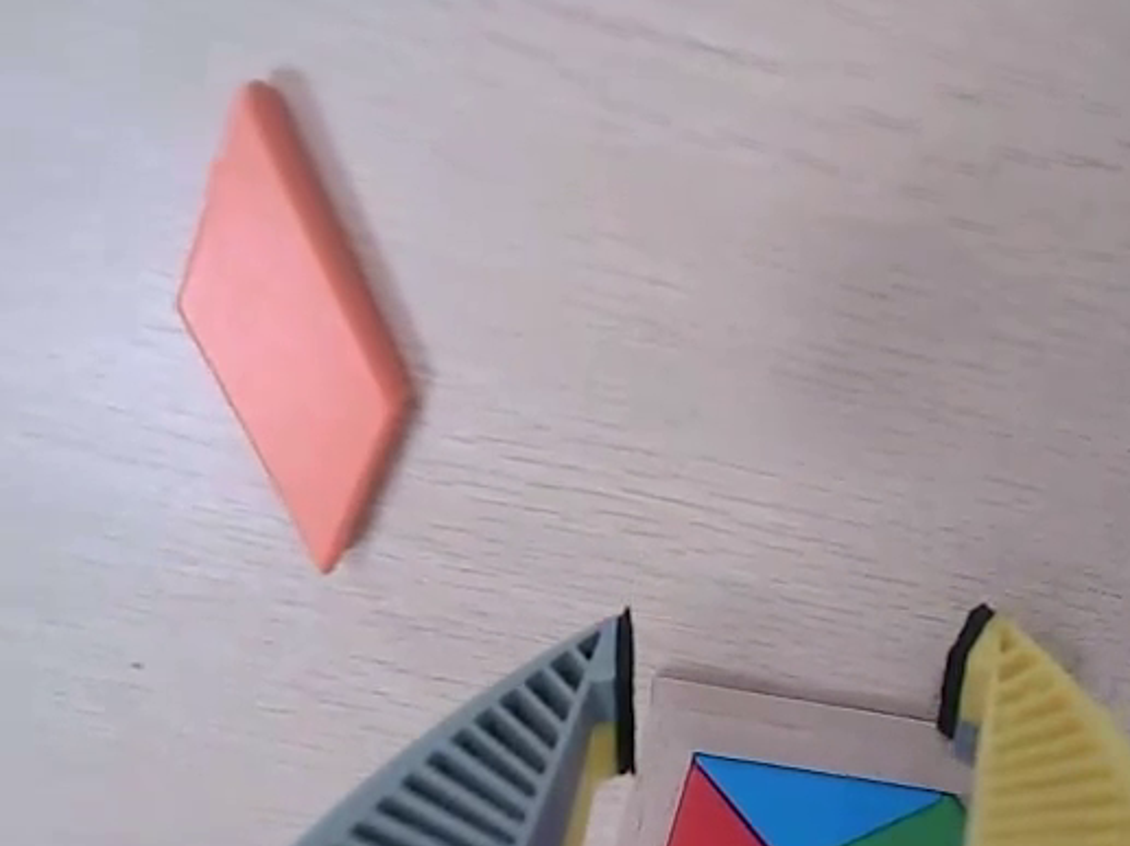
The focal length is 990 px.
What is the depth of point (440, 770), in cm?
9.8
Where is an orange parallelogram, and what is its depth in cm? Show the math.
Position in the image: (293, 359)
Edge pixels: (208, 364), (370, 289)
Size in the image = sqrt((370 - 208)**2 + (364 - 289)**2) = 179 px
Physical size ~ 2.7 cm
Distance from the camera = focal length * physical size / size in the image = 990 * 2.7 / 179 = 14.9 cm
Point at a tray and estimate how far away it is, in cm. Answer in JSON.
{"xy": [787, 726], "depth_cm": 18.5}
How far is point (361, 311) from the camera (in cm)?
14.6
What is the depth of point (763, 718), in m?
0.18
